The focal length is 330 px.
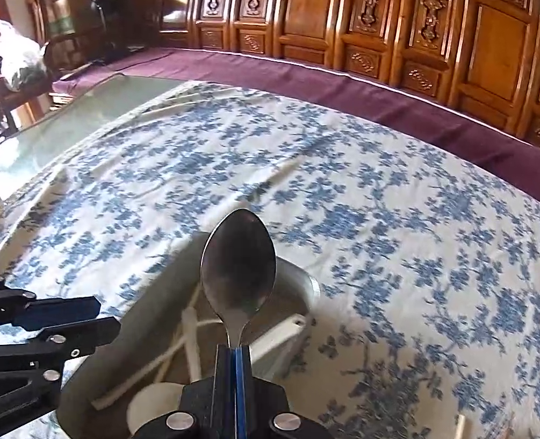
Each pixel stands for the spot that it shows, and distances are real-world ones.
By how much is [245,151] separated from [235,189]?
0.306ft

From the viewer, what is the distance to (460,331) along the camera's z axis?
277 millimetres

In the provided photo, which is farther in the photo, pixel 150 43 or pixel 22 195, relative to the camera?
pixel 150 43

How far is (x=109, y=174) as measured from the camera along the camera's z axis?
18.11 inches

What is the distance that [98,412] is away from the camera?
21.2cm

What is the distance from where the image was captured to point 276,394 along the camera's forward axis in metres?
0.088

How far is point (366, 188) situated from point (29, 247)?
45.4 centimetres

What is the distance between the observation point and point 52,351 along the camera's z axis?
11.8 cm

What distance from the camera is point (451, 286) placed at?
0.317 meters

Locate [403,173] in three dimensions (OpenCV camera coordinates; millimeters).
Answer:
(197, -73, 462)

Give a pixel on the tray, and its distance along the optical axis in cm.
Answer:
(301, 288), 27.0 cm

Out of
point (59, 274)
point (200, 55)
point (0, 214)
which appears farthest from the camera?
point (200, 55)

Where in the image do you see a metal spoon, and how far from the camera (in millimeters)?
[238,269], 125 millimeters

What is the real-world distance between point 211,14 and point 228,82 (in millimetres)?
603

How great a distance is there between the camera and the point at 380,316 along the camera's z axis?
29.2 centimetres

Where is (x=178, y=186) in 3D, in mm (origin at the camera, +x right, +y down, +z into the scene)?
(-120, -45, 429)

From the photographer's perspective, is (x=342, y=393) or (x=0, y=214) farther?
(x=0, y=214)

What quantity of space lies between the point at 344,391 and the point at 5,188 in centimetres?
62.3

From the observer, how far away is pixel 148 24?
1.508 m
